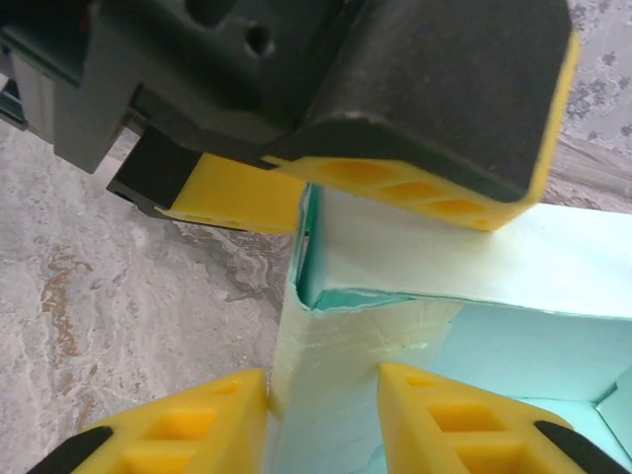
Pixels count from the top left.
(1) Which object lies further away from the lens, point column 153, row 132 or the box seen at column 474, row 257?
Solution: point column 153, row 132
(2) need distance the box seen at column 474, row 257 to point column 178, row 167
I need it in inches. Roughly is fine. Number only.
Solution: 3
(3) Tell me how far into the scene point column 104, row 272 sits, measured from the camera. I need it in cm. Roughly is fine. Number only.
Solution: 19
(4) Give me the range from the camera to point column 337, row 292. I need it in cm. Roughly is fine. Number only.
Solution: 7
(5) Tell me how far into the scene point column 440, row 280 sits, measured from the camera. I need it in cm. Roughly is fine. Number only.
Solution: 8
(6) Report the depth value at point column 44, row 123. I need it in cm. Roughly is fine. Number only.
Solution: 7
